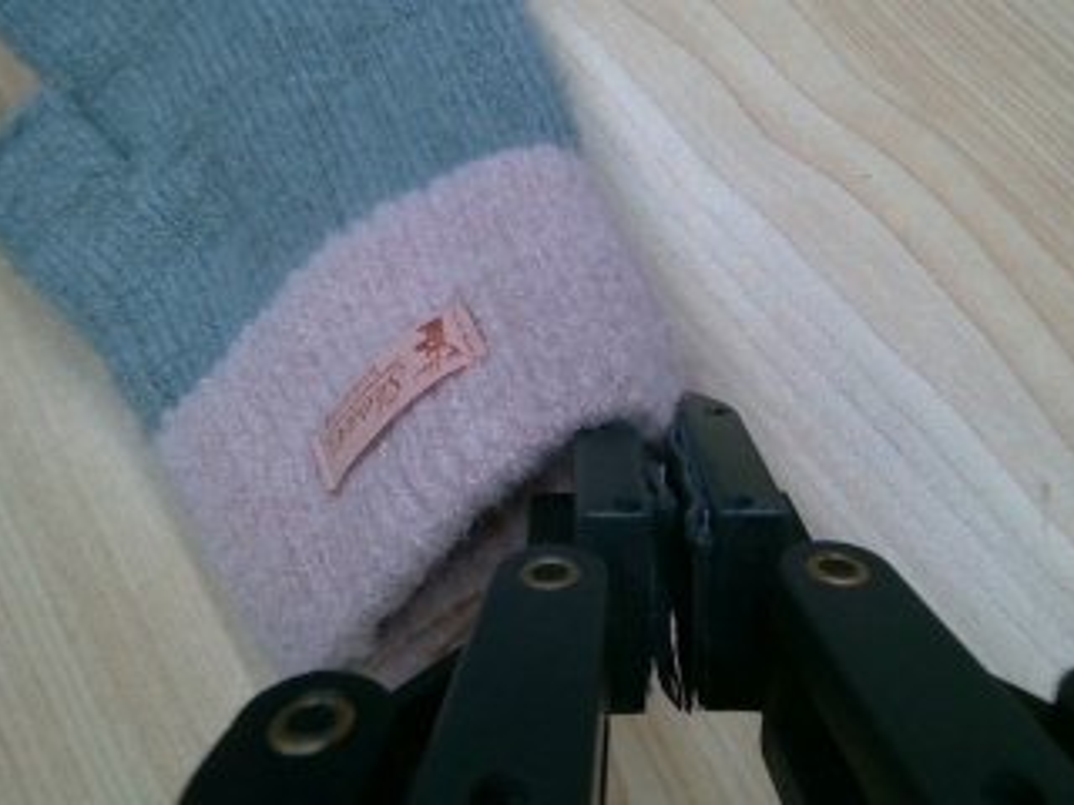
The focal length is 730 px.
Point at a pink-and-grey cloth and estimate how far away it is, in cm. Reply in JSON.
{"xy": [276, 176], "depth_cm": 12.6}
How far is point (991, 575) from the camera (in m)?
0.139
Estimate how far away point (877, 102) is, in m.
0.168
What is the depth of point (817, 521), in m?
0.142
